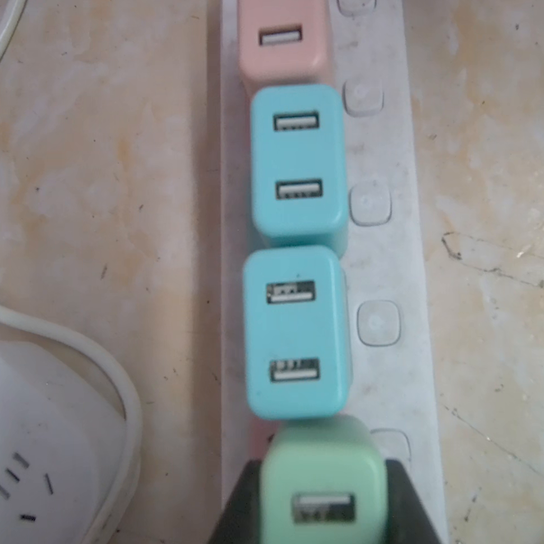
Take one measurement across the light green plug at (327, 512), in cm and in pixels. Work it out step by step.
Actual size ≈ 2.5 cm
Edges: (261, 512), (387, 512)
Apparent size = 387 - 261 = 126 px
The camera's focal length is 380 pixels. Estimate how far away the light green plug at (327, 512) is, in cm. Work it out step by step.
Depth = focal length · actual size / apparent size = 380 · 2.5 / 126 = 7.5 cm
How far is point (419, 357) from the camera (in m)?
0.13
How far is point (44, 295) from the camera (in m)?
0.19
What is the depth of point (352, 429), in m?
0.09
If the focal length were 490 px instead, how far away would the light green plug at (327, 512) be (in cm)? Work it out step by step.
Depth = focal length · actual size / apparent size = 490 · 2.5 / 126 = 9.7 cm
